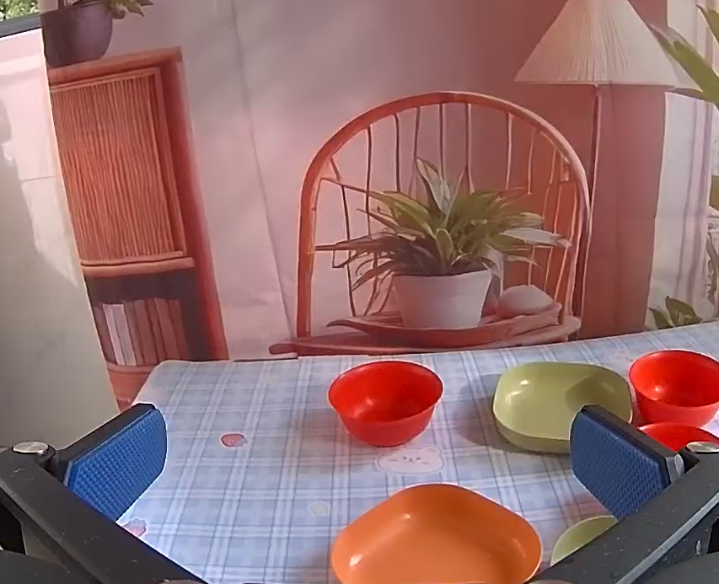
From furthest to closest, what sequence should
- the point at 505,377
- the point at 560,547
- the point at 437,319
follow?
1. the point at 437,319
2. the point at 505,377
3. the point at 560,547

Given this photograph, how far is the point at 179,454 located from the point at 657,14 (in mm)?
821

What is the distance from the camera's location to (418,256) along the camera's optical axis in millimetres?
874

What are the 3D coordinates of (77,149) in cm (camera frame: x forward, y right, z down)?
(80.1, -39.4, -19.4)

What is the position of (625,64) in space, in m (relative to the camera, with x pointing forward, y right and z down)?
(0.765, 0.363, -0.306)

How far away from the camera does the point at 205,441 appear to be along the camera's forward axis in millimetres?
664

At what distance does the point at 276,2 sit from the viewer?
2.403 ft

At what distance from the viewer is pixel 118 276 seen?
874mm

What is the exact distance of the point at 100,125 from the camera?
786mm

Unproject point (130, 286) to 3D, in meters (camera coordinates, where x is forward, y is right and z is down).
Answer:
(0.880, -0.334, -0.005)

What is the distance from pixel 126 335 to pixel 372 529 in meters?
0.56

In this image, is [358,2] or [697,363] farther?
[358,2]

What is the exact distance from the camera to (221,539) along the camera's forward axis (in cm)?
52.3

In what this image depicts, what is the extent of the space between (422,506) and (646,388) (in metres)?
0.30

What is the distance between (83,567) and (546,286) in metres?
0.90

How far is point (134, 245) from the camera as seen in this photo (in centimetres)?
85.6

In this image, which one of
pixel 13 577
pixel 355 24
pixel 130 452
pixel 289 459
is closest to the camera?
pixel 13 577

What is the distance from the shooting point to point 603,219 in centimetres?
86.4

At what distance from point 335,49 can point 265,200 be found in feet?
0.73

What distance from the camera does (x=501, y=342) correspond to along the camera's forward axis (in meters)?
0.93

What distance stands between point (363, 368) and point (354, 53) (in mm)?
392

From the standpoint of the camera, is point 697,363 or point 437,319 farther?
point 437,319
